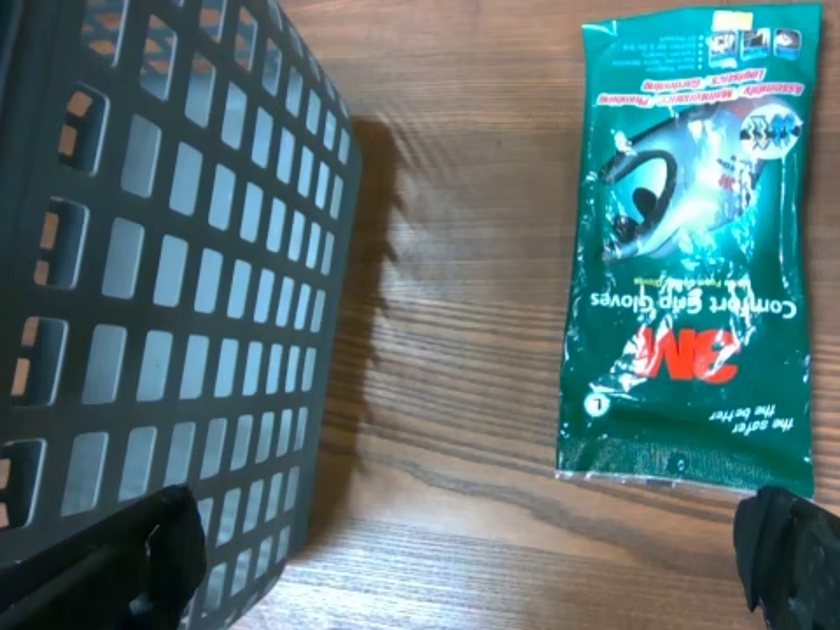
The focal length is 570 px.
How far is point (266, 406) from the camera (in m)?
0.300
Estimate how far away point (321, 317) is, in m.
0.359
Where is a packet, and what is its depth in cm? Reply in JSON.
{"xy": [688, 347], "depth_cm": 33.1}
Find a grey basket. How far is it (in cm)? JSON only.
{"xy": [144, 184], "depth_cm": 19.7}
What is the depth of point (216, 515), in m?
0.264
